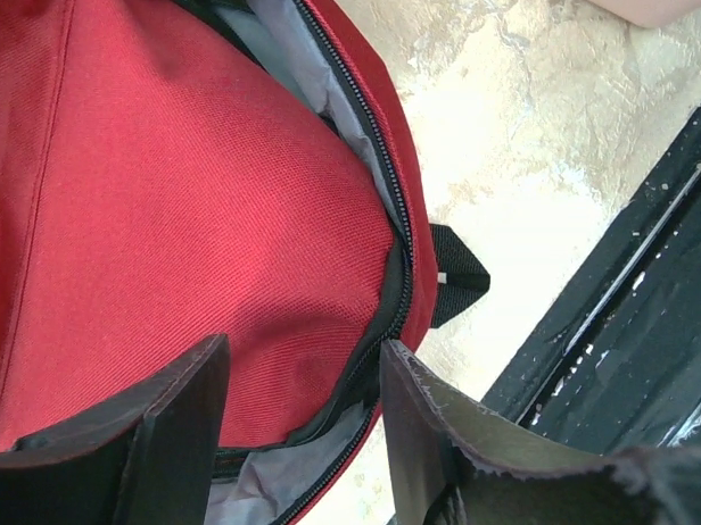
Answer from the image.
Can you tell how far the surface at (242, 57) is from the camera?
19.9 centimetres, roughly.

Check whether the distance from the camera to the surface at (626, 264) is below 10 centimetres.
nope

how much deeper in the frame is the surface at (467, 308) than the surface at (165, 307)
9.2 centimetres, approximately.

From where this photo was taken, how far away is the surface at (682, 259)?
That's 25.8 centimetres.

